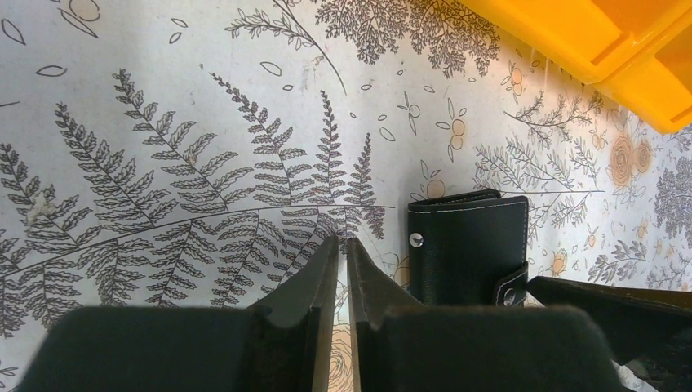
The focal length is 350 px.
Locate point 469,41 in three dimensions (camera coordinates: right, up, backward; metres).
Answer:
(0.067, 0.086, -0.190)

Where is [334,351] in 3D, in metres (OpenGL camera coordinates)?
(-0.006, -0.068, -0.158)

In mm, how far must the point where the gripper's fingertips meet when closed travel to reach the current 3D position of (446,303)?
64

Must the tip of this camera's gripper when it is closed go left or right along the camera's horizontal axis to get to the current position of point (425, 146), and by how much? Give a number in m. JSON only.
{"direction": "right", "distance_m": 0.042}

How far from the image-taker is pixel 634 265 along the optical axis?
315mm

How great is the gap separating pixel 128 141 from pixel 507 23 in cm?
16.4

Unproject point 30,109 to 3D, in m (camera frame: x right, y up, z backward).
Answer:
(-0.092, 0.026, -0.100)

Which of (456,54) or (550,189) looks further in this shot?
(550,189)

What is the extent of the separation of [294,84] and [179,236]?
7.3cm

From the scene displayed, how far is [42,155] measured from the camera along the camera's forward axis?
10.2cm

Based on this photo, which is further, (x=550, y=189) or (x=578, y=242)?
(x=578, y=242)

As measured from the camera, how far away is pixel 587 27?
17.4cm

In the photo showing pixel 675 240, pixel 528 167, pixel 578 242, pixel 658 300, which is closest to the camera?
pixel 658 300

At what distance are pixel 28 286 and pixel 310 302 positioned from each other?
8.7 cm

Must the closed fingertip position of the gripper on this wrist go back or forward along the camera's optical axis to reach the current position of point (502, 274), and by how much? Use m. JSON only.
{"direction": "forward", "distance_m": 0.037}

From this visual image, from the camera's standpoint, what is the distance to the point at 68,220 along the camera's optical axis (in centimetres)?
10.6

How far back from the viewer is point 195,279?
126 mm

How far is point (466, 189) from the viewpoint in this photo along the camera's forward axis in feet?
0.64

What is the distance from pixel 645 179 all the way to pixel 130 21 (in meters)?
0.40

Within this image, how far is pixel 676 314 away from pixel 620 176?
19.1cm

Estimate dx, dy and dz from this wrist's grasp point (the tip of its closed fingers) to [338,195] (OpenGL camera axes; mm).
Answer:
(-2, 21, -5)

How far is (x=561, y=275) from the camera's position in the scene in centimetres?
25.3

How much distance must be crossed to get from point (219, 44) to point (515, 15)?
12.8 centimetres

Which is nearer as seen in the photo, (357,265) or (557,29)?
(357,265)

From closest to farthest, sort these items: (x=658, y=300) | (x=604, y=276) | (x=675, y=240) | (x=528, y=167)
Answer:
(x=658, y=300), (x=528, y=167), (x=604, y=276), (x=675, y=240)

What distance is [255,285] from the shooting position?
5.40 inches

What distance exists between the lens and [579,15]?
0.551 feet
